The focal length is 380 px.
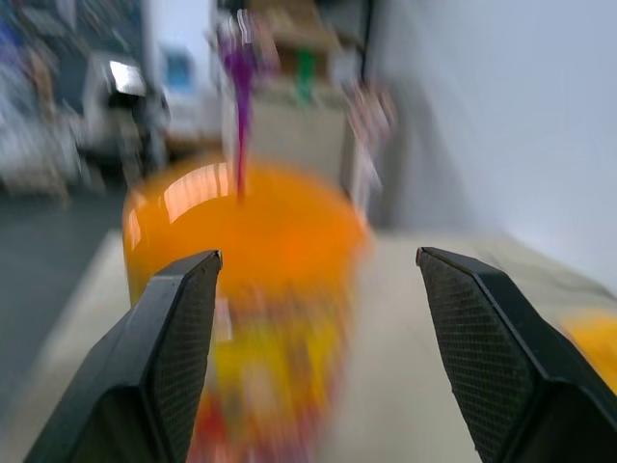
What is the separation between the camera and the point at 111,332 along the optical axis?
64mm

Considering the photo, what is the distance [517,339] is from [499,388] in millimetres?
10

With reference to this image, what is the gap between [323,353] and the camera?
8.50 inches

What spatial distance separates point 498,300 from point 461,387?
0.075 feet

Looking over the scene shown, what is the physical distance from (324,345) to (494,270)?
0.15m

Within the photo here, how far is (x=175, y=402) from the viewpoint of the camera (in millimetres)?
67

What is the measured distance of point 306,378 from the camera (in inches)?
8.49

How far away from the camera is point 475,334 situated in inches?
2.86

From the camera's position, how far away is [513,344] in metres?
0.06

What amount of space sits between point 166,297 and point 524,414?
0.213 feet

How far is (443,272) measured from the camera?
0.09 meters

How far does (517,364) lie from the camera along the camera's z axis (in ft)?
0.20

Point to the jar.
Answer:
[253, 317]

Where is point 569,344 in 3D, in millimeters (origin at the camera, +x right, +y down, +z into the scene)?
(43, 19, 61)

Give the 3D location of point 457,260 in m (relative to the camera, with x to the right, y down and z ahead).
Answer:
(0.035, 0.007, 0.086)
